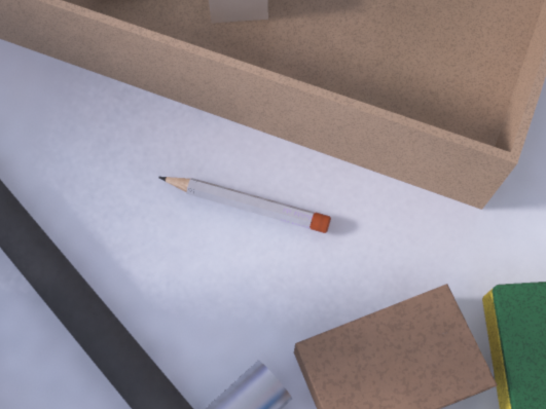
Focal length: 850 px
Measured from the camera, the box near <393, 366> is 0.438 m away.
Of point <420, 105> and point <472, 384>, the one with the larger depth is point <420, 105>.
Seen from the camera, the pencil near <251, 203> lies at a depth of 0.491 m.
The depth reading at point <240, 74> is 0.452 m.
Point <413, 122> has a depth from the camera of 0.436 m.
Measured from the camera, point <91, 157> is 0.510 m away.
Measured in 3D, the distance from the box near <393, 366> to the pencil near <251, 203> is 0.122 m.
